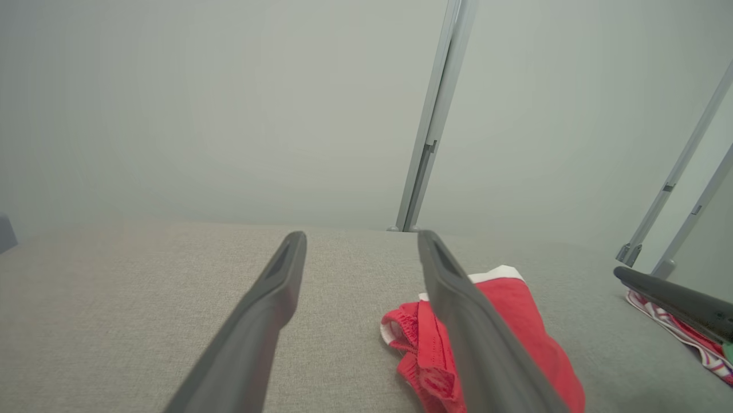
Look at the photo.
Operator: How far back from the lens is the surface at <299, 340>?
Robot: It's roughly 24.8 centimetres from the lens.
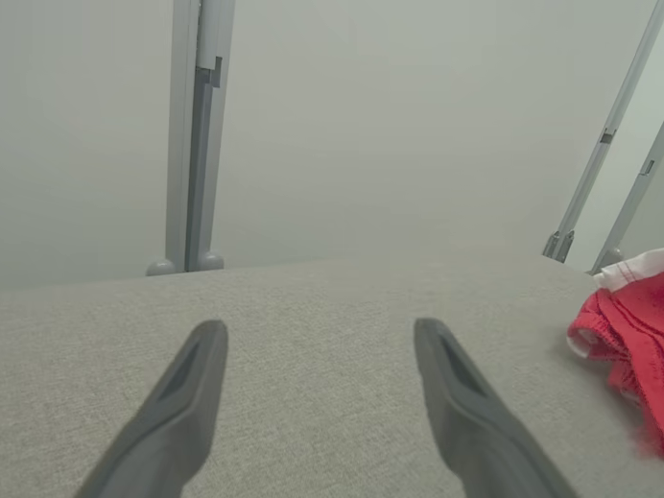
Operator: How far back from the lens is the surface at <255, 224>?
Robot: It's roughly 71.1 centimetres from the lens.
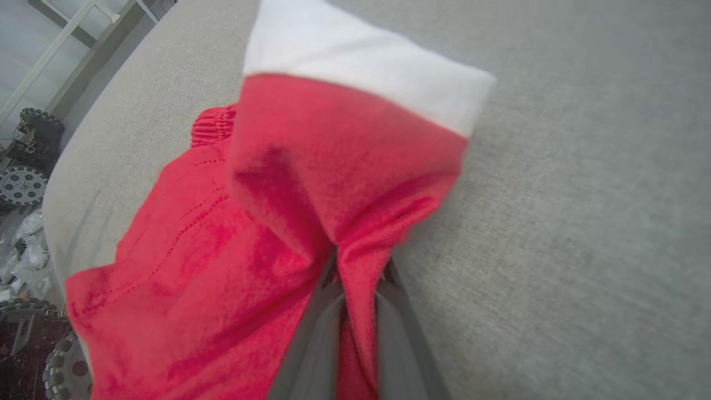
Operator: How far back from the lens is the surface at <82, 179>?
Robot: It's roughly 29.7 centimetres from the lens.
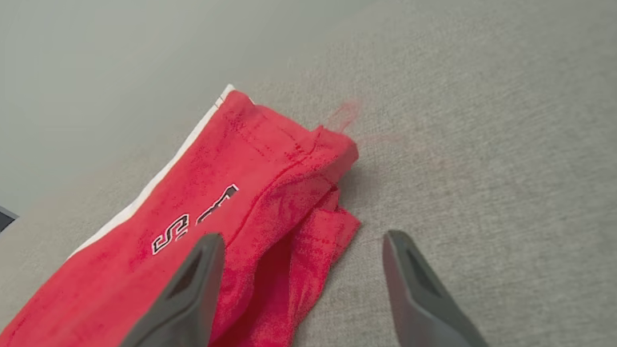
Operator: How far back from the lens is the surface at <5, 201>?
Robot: It's roughly 88.1 centimetres from the lens.
